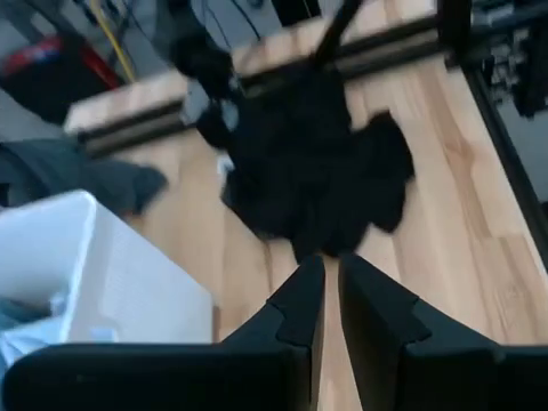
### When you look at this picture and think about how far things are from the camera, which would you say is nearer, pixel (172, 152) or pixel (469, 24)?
Pixel (469, 24)

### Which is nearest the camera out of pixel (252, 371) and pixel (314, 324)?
Pixel (252, 371)

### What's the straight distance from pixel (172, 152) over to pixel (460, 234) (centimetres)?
47.5 centimetres

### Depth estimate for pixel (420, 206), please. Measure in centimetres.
43.1 centimetres

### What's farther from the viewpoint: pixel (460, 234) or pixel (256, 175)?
Pixel (256, 175)

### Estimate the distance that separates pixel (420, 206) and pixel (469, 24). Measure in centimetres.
26.8 centimetres

